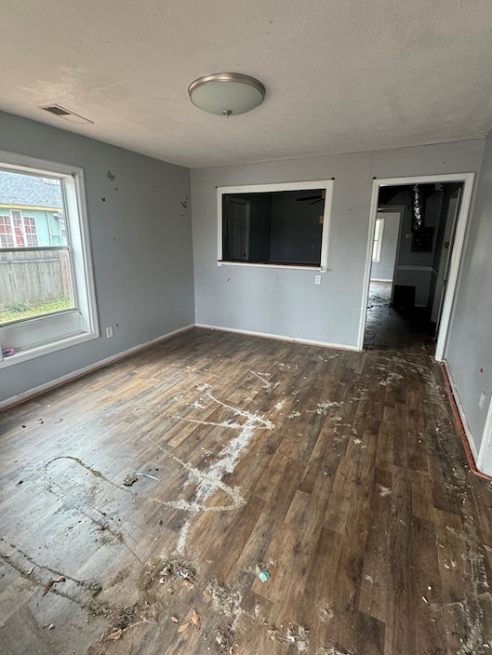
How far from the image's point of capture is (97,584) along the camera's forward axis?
4.58 ft

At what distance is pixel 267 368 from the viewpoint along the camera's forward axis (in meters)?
3.63

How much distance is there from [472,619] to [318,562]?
1.96 ft

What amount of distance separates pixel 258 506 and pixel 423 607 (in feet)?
2.69

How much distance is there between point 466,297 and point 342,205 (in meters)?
1.72

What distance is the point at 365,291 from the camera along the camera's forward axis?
13.0 feet

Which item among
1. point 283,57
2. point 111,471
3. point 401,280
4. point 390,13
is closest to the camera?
point 390,13

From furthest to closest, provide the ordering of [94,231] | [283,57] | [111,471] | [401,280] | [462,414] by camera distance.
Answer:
[401,280]
[94,231]
[462,414]
[111,471]
[283,57]

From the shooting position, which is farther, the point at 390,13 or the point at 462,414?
the point at 462,414

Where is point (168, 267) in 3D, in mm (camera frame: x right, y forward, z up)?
(-1117, 4449, 870)

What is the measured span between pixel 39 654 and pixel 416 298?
286 inches

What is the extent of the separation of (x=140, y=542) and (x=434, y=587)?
135 cm

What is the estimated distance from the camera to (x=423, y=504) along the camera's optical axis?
6.05 feet

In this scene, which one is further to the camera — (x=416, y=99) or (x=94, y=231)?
(x=94, y=231)

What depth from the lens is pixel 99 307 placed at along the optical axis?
351 centimetres

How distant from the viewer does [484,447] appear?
2.06m

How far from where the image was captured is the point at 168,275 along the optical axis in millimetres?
4477

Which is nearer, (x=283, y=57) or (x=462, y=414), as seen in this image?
(x=283, y=57)

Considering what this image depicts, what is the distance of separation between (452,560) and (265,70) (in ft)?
8.97

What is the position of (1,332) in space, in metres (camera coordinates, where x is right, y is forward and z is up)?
(-2.16, 2.71, -0.04)

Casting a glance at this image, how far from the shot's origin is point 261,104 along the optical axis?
2.24m

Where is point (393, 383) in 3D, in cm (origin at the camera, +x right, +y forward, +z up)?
(150, 327, -57)

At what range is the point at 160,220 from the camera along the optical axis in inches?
164
